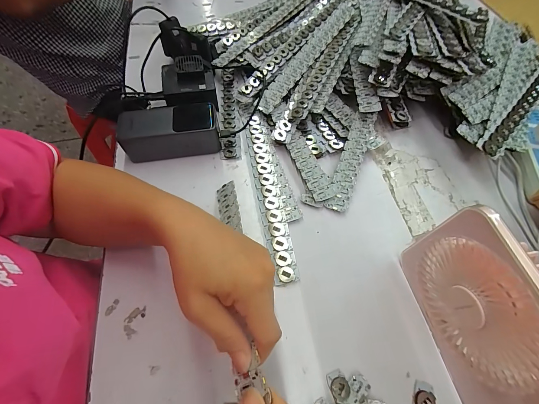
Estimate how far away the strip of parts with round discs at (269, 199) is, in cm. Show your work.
Endpoints: (255, 114), (289, 283)
True size ≈ 22.9 cm
Size in the image = √((289 - 255)² + (283 - 114)²) = 172 px
Focal length ≈ 260 px
Distance = focal length · true size / size in the image = 260 · 22.9 / 172 = 34.6 cm
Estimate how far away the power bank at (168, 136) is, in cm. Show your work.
Endpoints: (116, 139), (217, 126)
True size ≈ 14.4 cm
Size in the image = √((217 - 116)² + (139 - 126)²) = 102 px
Distance = focal length · true size / size in the image = 260 · 14.4 / 102 = 36.7 cm
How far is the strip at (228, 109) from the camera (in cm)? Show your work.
Endpoints: (227, 69), (231, 159)
True size ≈ 14.3 cm
Size in the image = √((231 - 227)² + (159 - 69)²) = 90 px
Distance = focal length · true size / size in the image = 260 · 14.3 / 90 = 41.3 cm
